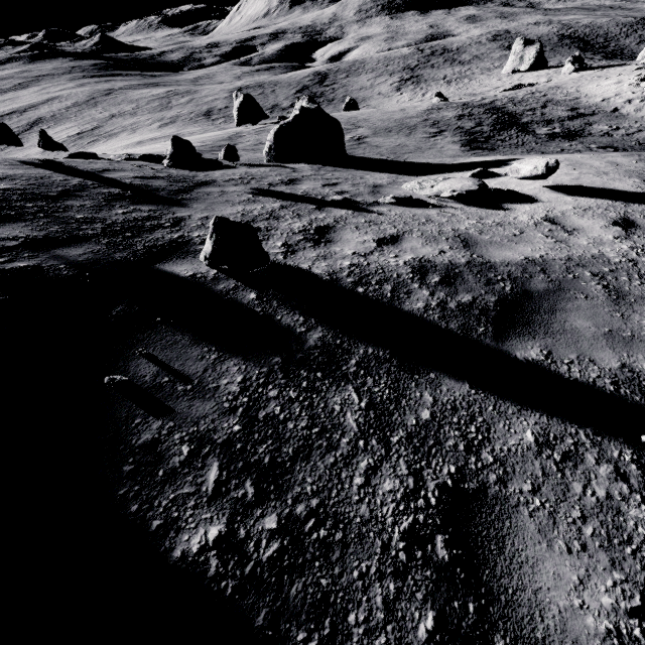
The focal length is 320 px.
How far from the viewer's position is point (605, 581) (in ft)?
5.57

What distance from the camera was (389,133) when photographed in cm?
1859

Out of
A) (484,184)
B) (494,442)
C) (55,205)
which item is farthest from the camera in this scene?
(484,184)

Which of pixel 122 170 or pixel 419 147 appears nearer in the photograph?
pixel 122 170

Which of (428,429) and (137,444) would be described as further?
(428,429)

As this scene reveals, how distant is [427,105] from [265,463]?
31878 millimetres

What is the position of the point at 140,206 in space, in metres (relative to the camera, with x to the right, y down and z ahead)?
(-3.04, -1.94, 5.39)

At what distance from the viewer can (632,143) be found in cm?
1647

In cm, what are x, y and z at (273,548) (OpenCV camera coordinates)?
(-26, 122, 173)

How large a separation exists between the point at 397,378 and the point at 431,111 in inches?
1087

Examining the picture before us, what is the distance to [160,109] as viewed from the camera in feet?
206

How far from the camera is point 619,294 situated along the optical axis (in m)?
3.77

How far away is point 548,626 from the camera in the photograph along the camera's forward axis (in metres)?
1.55

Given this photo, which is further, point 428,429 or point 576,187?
point 576,187

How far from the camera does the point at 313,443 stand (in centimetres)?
218

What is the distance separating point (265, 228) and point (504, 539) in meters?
4.50

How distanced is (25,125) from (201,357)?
98504 millimetres

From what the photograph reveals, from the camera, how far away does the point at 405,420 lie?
7.75 ft

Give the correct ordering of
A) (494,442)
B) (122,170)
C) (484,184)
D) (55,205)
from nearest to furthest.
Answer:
1. (494,442)
2. (55,205)
3. (484,184)
4. (122,170)

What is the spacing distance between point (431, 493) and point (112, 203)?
6.05 meters

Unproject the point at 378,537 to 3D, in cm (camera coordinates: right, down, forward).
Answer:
(31, 120, 181)

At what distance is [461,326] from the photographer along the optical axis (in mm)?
3182

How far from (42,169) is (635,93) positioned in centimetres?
3607
